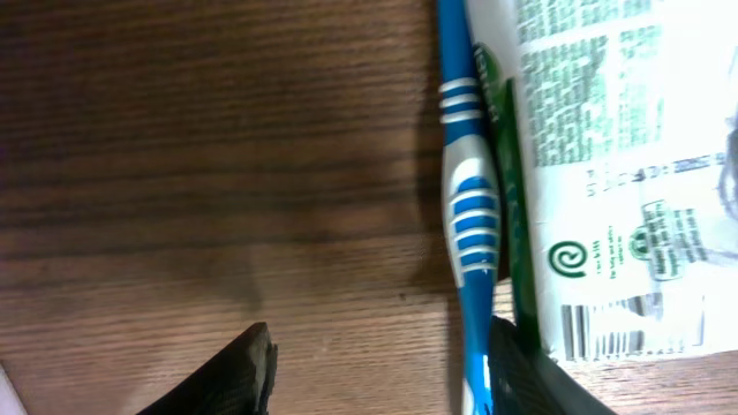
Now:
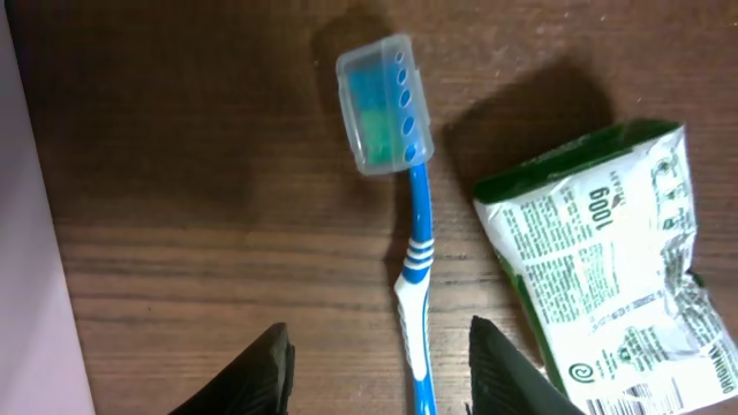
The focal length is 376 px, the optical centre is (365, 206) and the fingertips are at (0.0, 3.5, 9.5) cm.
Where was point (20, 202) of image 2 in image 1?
out of view
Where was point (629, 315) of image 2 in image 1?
[663, 180]
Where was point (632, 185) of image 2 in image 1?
out of view
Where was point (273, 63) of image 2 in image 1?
out of view
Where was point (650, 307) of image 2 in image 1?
[699, 175]
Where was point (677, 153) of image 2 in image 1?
out of view
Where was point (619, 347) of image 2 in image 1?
[636, 230]
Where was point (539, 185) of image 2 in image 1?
out of view
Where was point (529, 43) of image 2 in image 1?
out of view
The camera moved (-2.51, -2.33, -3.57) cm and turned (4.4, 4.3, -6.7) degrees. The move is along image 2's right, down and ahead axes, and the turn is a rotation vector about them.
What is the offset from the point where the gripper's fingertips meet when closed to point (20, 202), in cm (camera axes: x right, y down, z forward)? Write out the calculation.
In image 1: out of view, so can't triangulate
Depth ≈ 11.1 cm
Right of the camera ≈ -10.4 cm
Down from the camera ≈ -0.1 cm
From the fingertips = (right, down, depth) - fingertips = (-10.4, -0.1, 11.1) - (0.0, 3.5, 9.5) = (-10.4, -3.6, 1.6) cm
Would the fingertips close on that exact spot? no
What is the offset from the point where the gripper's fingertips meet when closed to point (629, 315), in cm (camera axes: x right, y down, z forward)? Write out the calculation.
In image 1: (663, 180)
Lens distortion: small
Corrected for the turn = (663, 180) rotated by (-4.4, -4.3, 6.7) degrees = (619, 241)
Parallax in y = 241 - 315 = -74 px
Pixels from centre = 241 - 206 = 35 px
Depth = (focal length × move down - pixels from centre × move ahead) / parallax = (376 × (-2.33) - 35 × (-3.57)) / (-74) = (-876.08 - (-124.95)) / (-74) = -751.13 / (-74) = 10.2 cm
Right of the camera = (x - centre x) × depth / focal length = (629 - 365) × 10.2 / 376 = 7.2 cm
Down from the camera = (y - centre y) × depth / focal length = (315 - 206) × 10.2 / 376 = 3.0 cm
From the fingertips = (right, down, depth) - fingertips = (7.2, 3.0, 10.2) - (0.0, 3.5, 9.5) = (7.2, -0.5, 0.7) cm
Would the fingertips close on that exact spot? no
